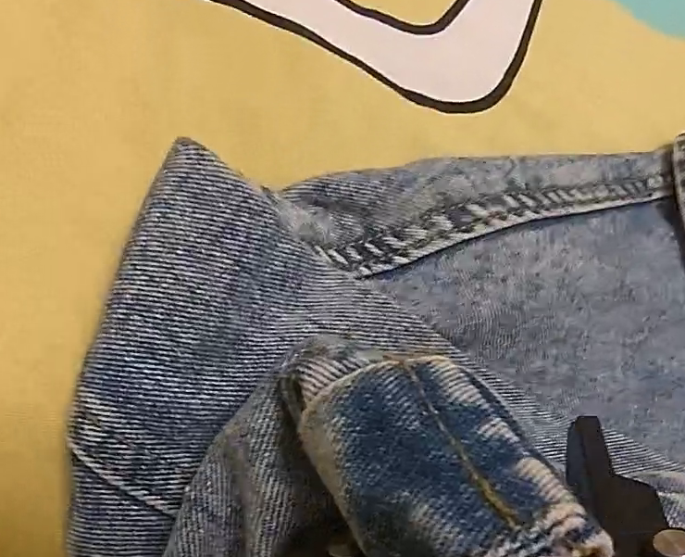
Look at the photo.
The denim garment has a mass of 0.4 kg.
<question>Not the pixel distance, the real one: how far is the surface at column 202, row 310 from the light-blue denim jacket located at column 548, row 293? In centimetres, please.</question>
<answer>10.3cm.</answer>
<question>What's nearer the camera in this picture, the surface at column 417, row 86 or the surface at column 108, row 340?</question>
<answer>The surface at column 108, row 340.</answer>
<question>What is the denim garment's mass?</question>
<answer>The denim garment's mass is 0.4 kg.</answer>
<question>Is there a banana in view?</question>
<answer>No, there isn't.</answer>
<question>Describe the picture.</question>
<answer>A faded blue denim garment lies partly folded on a yellow surface with a bold black-outlined pattern, with dark gripper parts at the bottom edge.</answer>
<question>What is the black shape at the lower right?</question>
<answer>Part of the gripper</answer>
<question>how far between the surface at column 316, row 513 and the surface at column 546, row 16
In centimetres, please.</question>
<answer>25.2cm.</answer>
